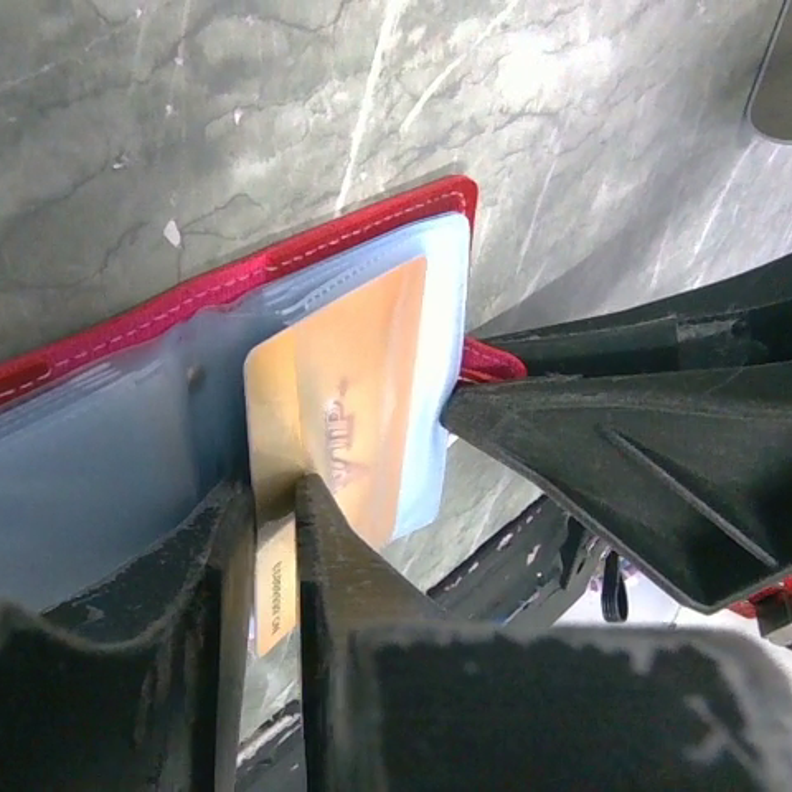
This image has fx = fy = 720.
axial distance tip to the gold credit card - 1.7 cm
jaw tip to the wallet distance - 4.4 cm
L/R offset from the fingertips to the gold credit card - 1.1 cm right
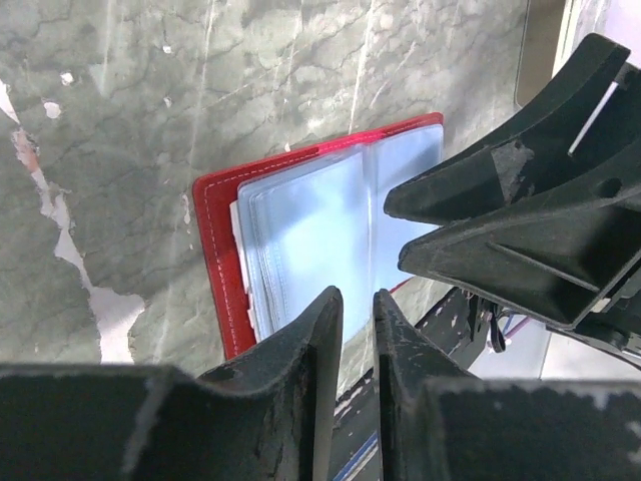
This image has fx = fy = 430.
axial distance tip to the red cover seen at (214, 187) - 3.0 cm
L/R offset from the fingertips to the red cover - 5.1 cm left
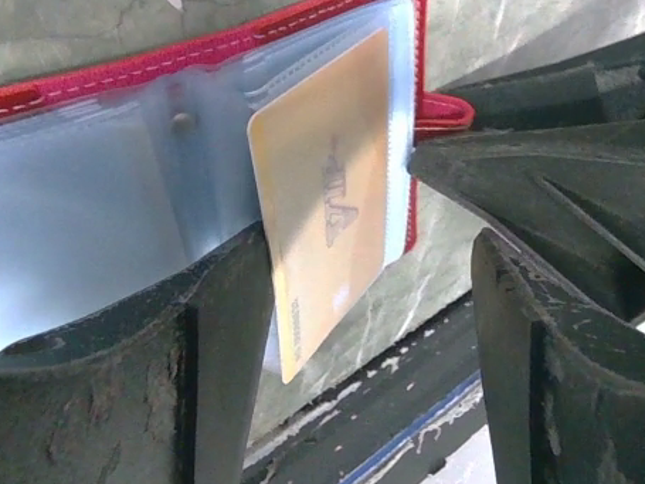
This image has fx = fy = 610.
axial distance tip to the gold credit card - 1.4 cm
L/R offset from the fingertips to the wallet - 6.8 cm left
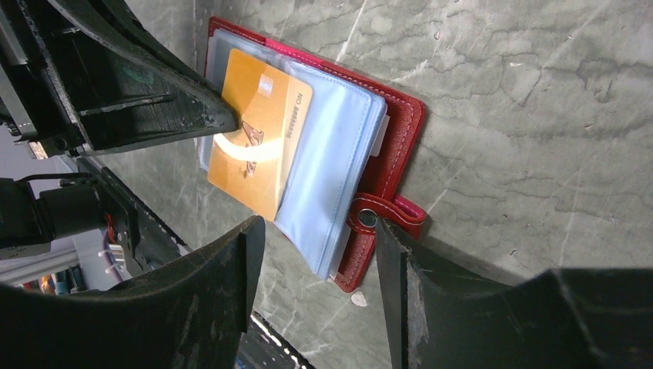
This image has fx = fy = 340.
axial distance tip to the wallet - 1.8 cm
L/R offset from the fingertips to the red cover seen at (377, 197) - 2.6 cm right
